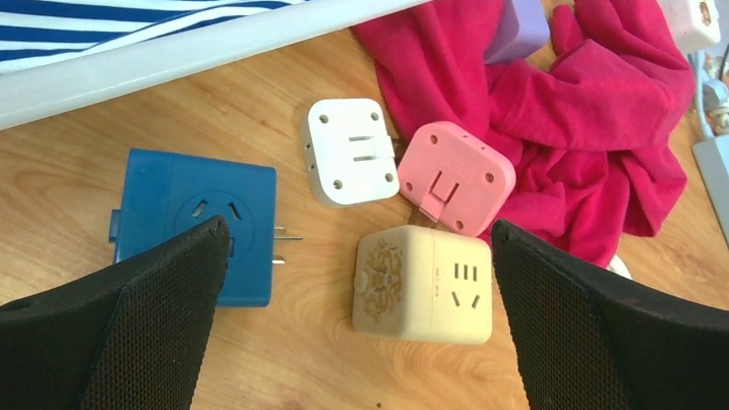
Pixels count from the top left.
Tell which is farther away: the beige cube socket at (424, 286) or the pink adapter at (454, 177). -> the pink adapter
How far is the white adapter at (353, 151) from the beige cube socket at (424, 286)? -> 3.6 in
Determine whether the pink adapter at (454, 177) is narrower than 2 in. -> nope
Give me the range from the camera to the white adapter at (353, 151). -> 10.4 in
